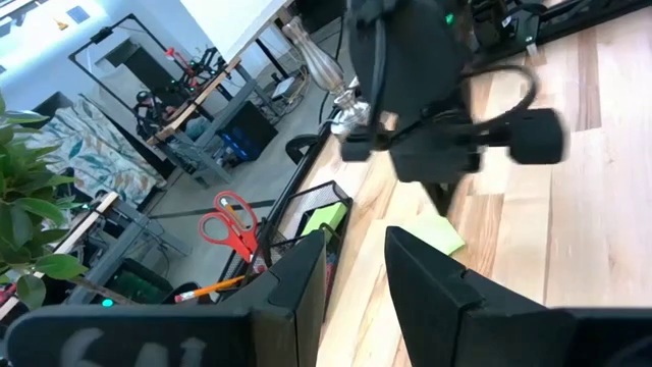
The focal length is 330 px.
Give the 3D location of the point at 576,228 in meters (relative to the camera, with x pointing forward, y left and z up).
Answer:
(0.296, -0.225, -0.038)

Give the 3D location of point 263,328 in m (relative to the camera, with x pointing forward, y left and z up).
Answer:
(0.039, 0.008, -0.017)

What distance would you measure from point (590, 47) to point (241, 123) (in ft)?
10.773

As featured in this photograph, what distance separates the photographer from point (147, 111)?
3.603m

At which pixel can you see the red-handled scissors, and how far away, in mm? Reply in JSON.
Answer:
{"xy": [233, 224], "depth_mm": 451}

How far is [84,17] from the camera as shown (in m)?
3.835

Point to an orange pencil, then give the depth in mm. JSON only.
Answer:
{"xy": [209, 291], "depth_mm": 405}

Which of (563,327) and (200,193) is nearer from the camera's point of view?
(563,327)

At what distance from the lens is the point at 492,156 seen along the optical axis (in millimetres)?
418

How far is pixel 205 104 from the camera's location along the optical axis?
3.637 m

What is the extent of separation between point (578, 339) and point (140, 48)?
4435 millimetres

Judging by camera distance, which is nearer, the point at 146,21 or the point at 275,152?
the point at 275,152

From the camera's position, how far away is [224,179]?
3.577 meters

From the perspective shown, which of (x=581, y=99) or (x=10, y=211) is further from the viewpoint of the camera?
(x=581, y=99)

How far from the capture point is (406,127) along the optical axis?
23.1 centimetres

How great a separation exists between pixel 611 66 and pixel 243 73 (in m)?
3.837

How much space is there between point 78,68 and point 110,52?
63.6cm

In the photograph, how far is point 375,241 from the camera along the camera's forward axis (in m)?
0.446

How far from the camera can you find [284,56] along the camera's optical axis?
492.0cm
